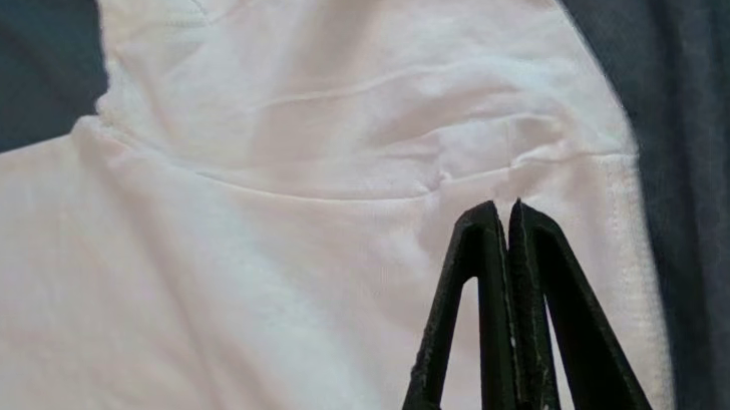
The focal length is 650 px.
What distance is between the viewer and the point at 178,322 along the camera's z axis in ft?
0.97

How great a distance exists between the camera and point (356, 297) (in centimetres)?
24.2

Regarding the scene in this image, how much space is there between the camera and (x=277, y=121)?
27.4 cm

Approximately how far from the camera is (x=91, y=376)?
1.083 ft

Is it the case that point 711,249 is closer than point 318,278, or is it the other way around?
point 711,249

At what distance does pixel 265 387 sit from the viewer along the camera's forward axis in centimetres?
24.5

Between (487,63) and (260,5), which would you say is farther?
(260,5)

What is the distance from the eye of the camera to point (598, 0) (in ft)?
0.67

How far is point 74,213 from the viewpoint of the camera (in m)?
0.35

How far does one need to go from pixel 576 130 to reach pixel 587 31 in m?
0.04

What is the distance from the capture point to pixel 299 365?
24.4 centimetres

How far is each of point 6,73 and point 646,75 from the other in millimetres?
361

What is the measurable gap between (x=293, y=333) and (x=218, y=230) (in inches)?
2.30

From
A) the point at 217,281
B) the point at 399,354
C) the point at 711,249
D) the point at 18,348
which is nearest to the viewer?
the point at 711,249

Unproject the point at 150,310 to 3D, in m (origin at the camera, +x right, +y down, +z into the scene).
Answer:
(-0.097, 0.049, 0.308)

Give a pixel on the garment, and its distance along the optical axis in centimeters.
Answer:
(204, 283), 27.2 centimeters

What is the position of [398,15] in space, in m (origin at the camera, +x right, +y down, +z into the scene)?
(0.013, -0.071, 0.249)

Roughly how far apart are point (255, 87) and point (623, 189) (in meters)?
0.17
